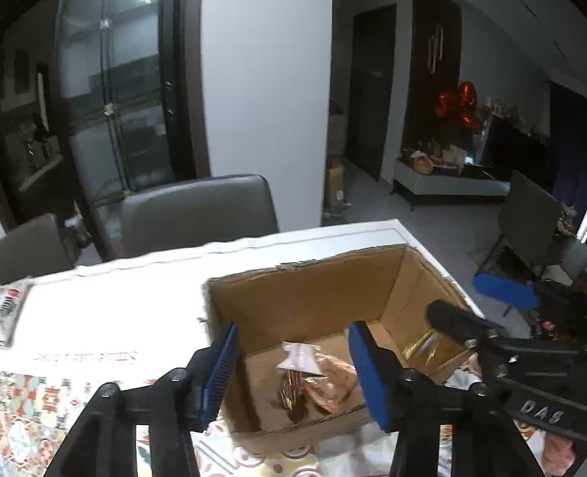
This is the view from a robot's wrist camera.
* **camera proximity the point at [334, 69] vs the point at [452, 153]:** The point at [452, 153].
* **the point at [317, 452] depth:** 0.21 metres.
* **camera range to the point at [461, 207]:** 2.37 metres.
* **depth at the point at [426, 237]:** 1.85 metres.
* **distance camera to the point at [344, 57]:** 2.68 metres.
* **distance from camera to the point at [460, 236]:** 1.90 metres.
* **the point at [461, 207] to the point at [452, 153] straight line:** 0.64 metres.
